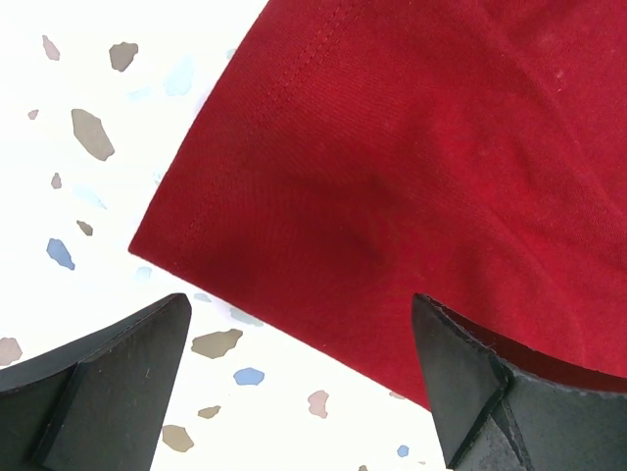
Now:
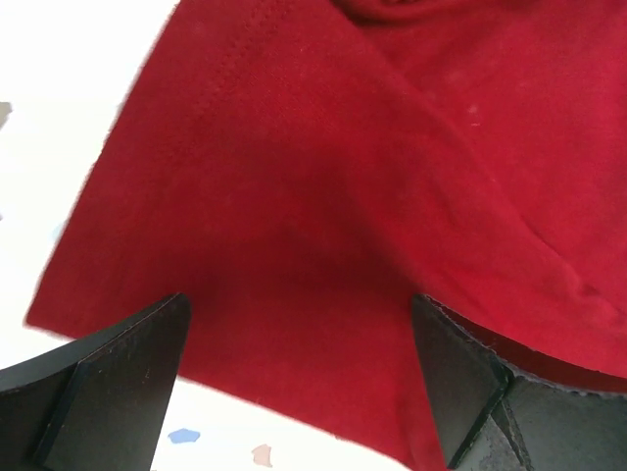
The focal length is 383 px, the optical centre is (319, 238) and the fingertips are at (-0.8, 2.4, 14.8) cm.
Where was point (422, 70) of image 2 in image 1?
[518, 32]
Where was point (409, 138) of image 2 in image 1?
[498, 96]
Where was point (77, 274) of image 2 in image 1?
[176, 208]
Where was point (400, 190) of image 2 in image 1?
[482, 146]
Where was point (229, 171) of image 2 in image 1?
[325, 118]
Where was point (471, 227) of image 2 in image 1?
[548, 187]
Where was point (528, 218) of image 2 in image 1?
[605, 182]
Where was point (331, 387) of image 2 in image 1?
[393, 339]
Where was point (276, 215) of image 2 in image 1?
[363, 164]
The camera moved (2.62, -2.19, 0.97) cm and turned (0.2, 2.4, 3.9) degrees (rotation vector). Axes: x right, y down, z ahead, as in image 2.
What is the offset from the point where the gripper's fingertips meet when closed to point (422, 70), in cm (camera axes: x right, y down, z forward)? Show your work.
Match in image 1: (518, 32)
Lens distortion: small
Without the rotation = (518, 32) rotated by (-0.2, -2.4, -3.9) degrees = (484, 26)
Parallax in x = 484 - 422 = 62 px
Pixels from centre = 484 - 319 = 165 px
Depth = (focal length * move right - pixels from centre * move ahead) / parallax = (383 * 2.62 - 165 * 0.97) / 62 = (1003.46 - 160.05) / 62 = 843.41 / 62 = 13.6 cm
Right of the camera = (x - centre x) * depth / focal length = (422 - 319) * 13.6 / 383 = 3.7 cm
Down from the camera = (y - centre y) * depth / focal length = (70 - 238) * 13.6 / 383 = -6.0 cm
Offset = (right, down, depth) - fingertips = (3.7, -6.0, 13.6) - (-0.8, 2.4, 14.8) = (4.5, -8.4, -1.2) cm
Is that point where the fingertips would close? no
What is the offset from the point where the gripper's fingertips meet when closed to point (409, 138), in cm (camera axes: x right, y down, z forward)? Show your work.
Match in image 1: (498, 96)
Lens distortion: small
Without the rotation = (498, 96) rotated by (-0.2, -2.4, -3.9) degrees = (469, 89)
Parallax in x = 469 - 409 = 60 px
Pixels from centre = 469 - 319 = 150 px
Depth = (focal length * move right - pixels from centre * move ahead) / parallax = (383 * 2.62 - 150 * 0.97) / 60 = (1003.46 - 145.5) / 60 = 857.96 / 60 = 14.3 cm
Right of the camera = (x - centre x) * depth / focal length = (409 - 319) * 14.3 / 383 = 3.4 cm
Down from the camera = (y - centre y) * depth / focal length = (138 - 238) * 14.3 / 383 = -3.7 cm
Offset = (right, down, depth) - fingertips = (3.4, -3.7, 14.3) - (-0.8, 2.4, 14.8) = (4.2, -6.1, -0.5) cm
Is that point where the fingertips would close? no
